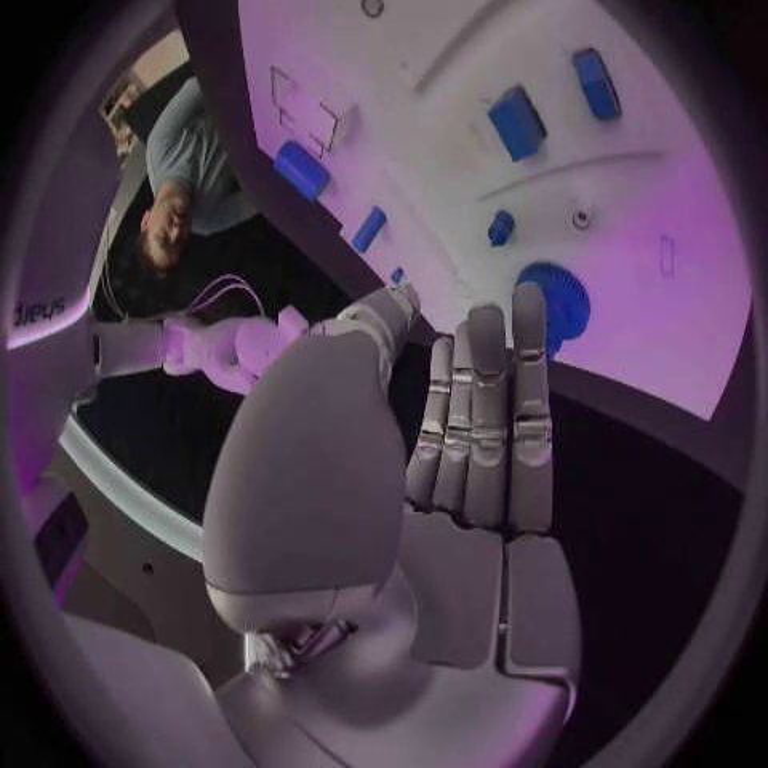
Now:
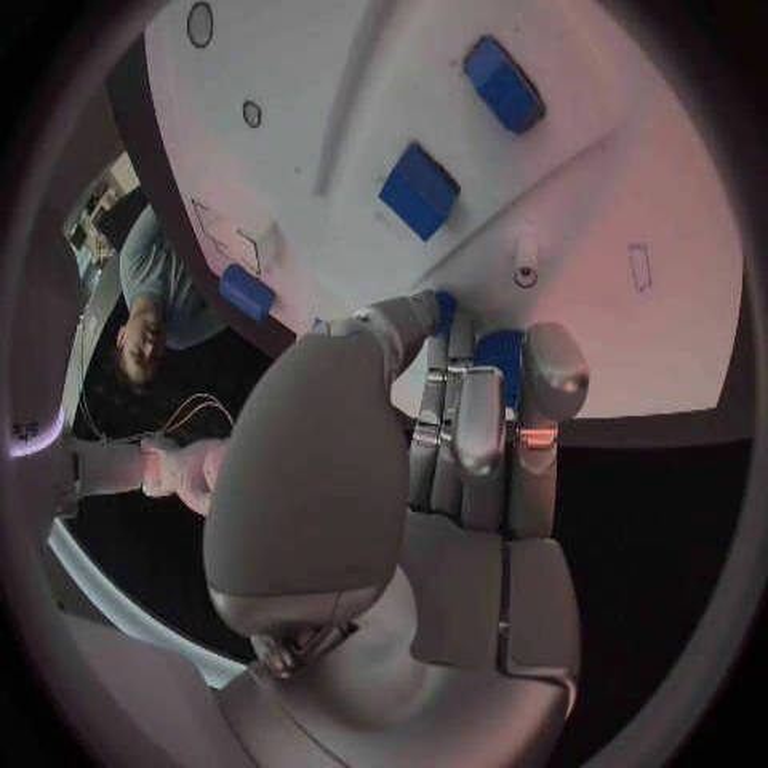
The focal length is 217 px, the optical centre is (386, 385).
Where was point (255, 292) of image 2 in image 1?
[310, 171]
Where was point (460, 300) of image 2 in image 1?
[522, 221]
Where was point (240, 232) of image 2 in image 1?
[323, 105]
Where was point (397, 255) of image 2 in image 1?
[477, 166]
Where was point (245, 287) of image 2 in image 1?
[301, 165]
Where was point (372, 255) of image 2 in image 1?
[452, 159]
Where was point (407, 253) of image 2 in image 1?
[486, 167]
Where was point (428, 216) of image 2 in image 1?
[520, 144]
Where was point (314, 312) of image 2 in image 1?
[372, 202]
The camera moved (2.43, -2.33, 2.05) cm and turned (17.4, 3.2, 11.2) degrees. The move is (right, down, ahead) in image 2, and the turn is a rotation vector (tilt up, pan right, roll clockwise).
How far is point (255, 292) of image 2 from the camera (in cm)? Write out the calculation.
Same point in image 1: (310, 171)
Lens distortion: too large to triangulate
Depth by eye ≈ 20.7 cm
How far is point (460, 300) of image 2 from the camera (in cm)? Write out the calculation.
Same point in image 1: (522, 221)
Lens distortion: too large to triangulate
Depth by eye ≈ 11.8 cm
